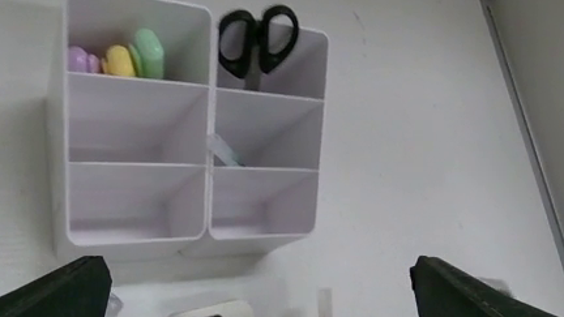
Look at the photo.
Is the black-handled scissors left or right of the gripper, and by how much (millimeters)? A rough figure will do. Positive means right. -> -11
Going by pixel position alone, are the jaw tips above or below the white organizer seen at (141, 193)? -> below
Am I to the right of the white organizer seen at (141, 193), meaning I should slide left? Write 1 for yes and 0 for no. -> 1
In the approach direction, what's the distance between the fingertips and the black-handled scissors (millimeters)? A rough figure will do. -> 253
